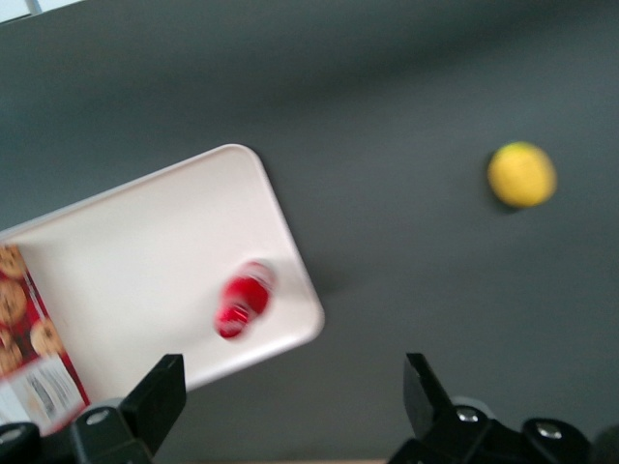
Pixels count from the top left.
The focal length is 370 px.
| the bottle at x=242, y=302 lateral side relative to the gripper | left |
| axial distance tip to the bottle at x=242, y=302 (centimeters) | 21 |
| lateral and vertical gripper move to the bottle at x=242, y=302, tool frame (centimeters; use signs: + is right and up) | -6, -4 |
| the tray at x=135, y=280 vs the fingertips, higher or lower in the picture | higher |
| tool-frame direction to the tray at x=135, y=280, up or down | down |
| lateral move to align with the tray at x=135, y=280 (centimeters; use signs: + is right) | -22 |
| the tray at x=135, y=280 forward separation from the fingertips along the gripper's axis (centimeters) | 31 |
